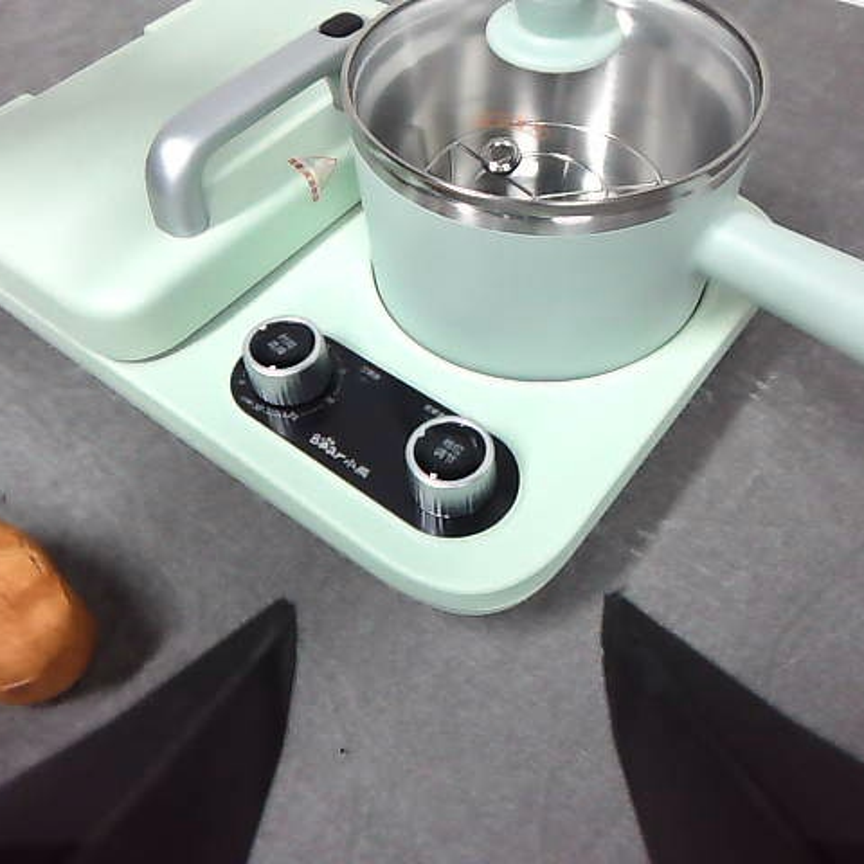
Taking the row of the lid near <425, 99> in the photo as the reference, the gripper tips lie below it.
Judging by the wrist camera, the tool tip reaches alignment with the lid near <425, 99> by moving up.
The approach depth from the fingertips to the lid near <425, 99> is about 26.1 cm.
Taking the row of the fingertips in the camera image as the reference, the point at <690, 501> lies above it.
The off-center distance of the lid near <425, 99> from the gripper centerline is 0.9 cm left.
